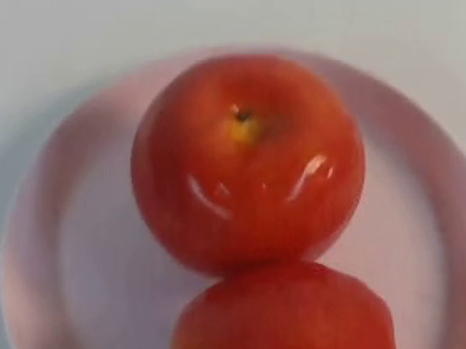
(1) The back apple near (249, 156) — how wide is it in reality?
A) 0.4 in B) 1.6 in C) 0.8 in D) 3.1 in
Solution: D) 3.1 in
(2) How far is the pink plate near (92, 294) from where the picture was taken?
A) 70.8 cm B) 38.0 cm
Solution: B) 38.0 cm
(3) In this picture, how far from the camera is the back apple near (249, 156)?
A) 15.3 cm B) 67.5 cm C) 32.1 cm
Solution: C) 32.1 cm
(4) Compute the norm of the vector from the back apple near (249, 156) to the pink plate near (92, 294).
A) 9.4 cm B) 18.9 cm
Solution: A) 9.4 cm
